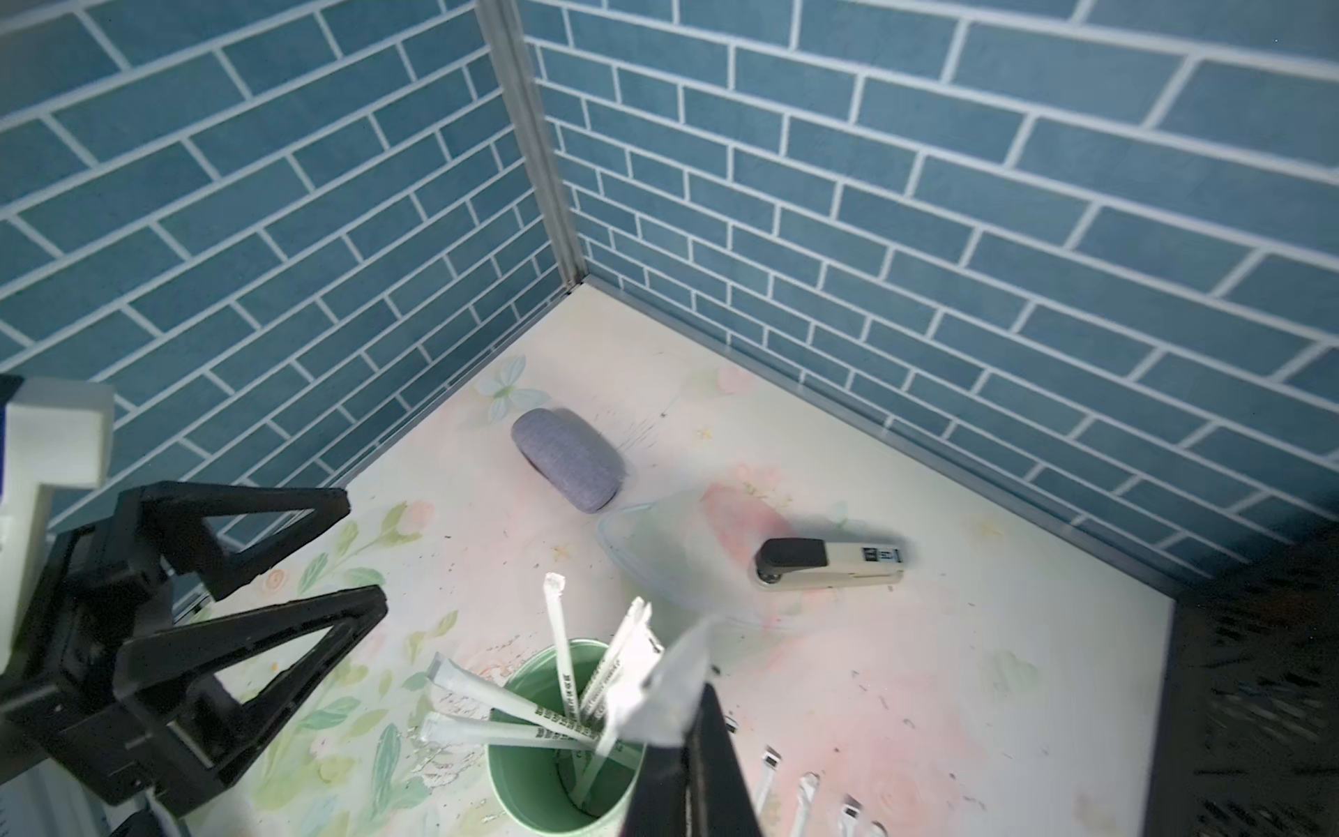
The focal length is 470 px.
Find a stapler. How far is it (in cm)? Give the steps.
Pixel: (792, 562)
Opposite edges: (754, 564), (903, 564)
Size in the image = 903 - 754 = 149 px
Physical size ≈ 15.0 cm
Distance from the camera = focal length · physical size / size in the image = 470 · 15.0 / 149 = 47.3 cm
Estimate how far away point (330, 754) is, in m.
0.439
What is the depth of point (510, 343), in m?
0.718
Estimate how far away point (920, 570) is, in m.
0.499
